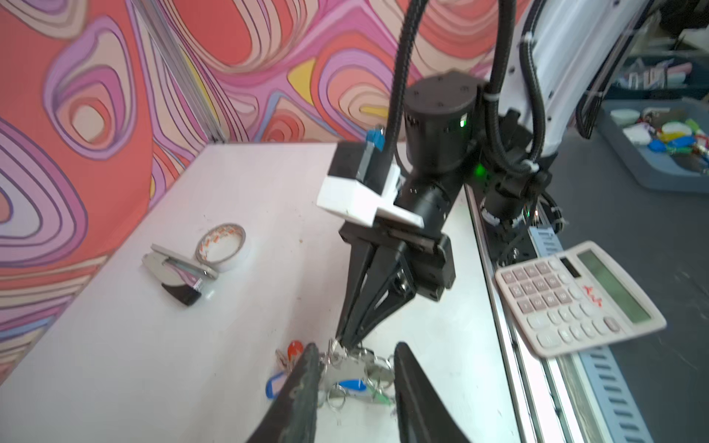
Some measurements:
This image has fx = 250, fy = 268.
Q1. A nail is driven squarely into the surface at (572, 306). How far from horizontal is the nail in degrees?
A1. 81 degrees

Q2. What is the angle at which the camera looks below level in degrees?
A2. 48 degrees

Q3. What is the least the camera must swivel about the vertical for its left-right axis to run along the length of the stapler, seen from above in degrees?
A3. 23 degrees

